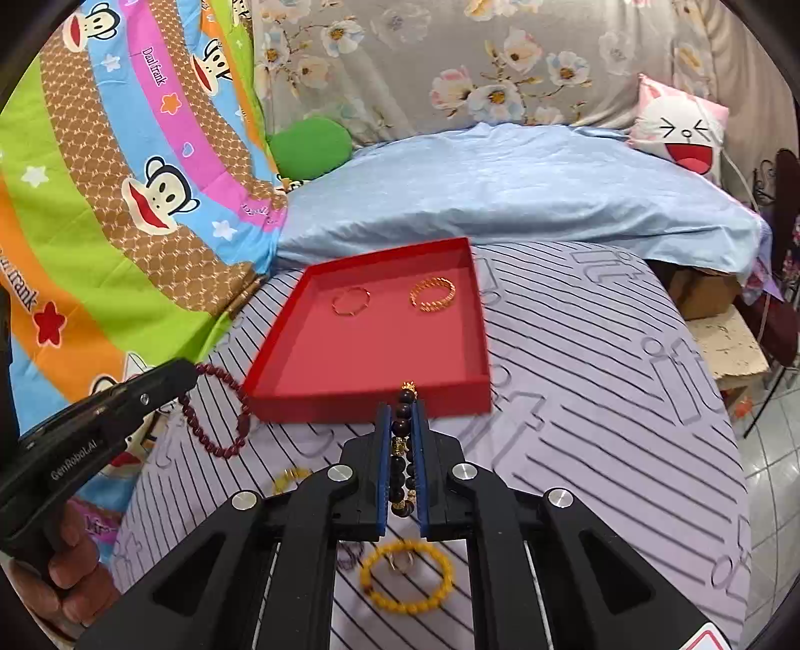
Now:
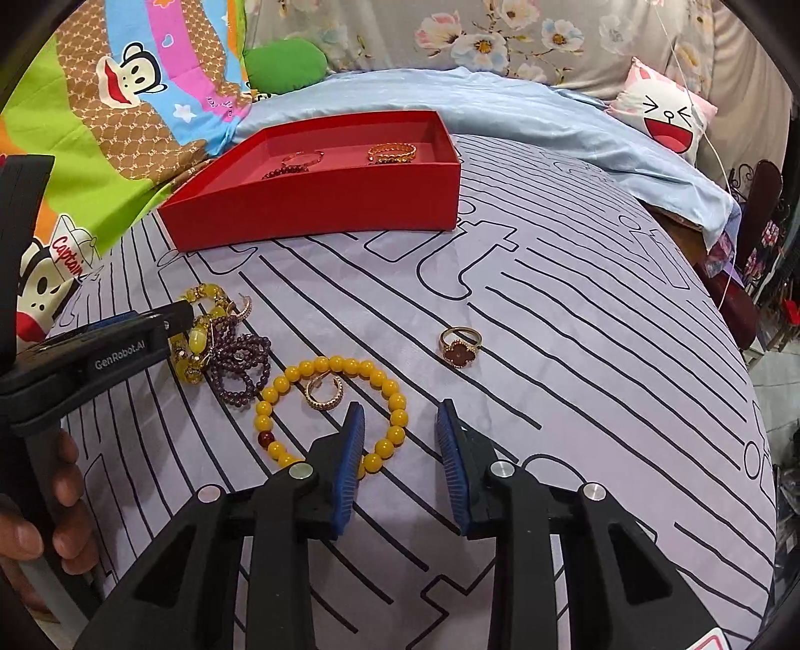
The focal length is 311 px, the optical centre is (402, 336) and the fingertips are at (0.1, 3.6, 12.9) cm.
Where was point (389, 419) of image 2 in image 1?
[442, 579]
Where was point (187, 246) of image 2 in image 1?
[269, 418]
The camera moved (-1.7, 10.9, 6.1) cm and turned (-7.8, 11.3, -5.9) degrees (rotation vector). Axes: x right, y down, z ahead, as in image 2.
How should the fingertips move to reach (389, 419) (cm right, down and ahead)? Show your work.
Same point in image 1: (442, 579)
Lens distortion: too large to triangulate
Depth ≈ 12.7 cm
Right of the camera = (x - centre x) · depth / focal length = (389 - 402) · 12.7 / 311 = -0.5 cm
Down from the camera = (y - centre y) · depth / focal length = (419 - 336) · 12.7 / 311 = 3.4 cm
From the fingertips = (right, down, depth) - fingertips = (-0.5, 3.4, 12.7) - (0.1, 3.6, 12.9) = (-0.6, -0.2, -0.2) cm
If I closed now, would that point be between the fingertips? yes
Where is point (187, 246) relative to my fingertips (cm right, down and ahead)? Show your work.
Same point in image 1: (269, 418)
Lens distortion: too large to triangulate
Depth ≈ 21.2 cm
Right of the camera ≈ -18.4 cm
Down from the camera ≈ -7.7 cm
From the fingertips = (right, down, depth) - fingertips = (-18.4, -7.7, 21.2) - (0.1, 3.6, 12.9) = (-18.5, -11.3, 8.3) cm
If I closed now, would that point be between the fingertips? no
